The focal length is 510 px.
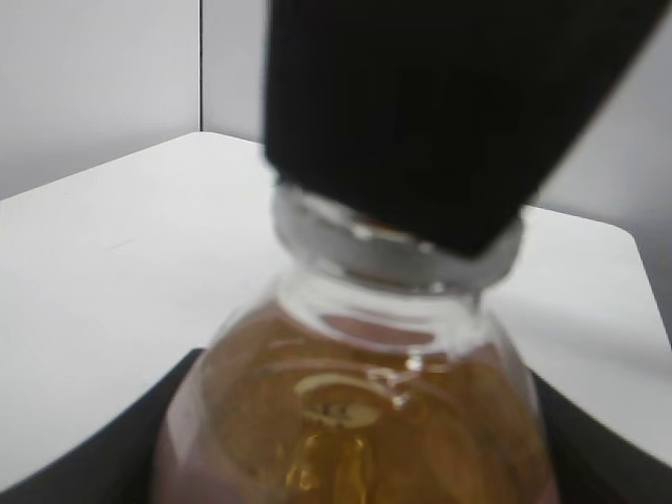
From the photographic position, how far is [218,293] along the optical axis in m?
0.366

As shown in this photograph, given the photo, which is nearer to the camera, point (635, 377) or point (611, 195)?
point (635, 377)

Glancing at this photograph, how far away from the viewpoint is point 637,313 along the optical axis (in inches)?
16.29

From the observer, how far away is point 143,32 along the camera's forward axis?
0.594 m

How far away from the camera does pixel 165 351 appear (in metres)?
0.306

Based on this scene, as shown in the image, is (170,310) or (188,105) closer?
(170,310)

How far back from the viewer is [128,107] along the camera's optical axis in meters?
0.614

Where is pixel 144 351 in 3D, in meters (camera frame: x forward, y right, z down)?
(0.304, -0.112, 0.068)

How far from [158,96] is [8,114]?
18.9 cm

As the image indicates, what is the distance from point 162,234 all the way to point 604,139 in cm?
46.1

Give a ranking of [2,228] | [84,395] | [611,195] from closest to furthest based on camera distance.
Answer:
[84,395]
[2,228]
[611,195]

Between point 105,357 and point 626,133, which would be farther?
point 626,133

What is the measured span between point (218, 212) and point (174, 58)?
275 millimetres

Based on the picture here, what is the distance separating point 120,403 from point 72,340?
63 mm

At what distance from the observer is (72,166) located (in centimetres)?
57.3

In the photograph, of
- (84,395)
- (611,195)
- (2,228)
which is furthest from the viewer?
(611,195)

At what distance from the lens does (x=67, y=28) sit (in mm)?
515

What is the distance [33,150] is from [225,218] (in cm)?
22.1

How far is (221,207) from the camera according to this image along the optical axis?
1.619 ft

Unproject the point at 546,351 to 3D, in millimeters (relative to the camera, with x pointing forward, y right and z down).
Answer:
(354, 143, 79)

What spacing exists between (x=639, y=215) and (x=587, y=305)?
223 mm

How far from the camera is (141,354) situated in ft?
0.987

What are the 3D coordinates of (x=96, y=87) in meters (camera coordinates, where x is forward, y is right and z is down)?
(0.565, -0.260, -0.160)
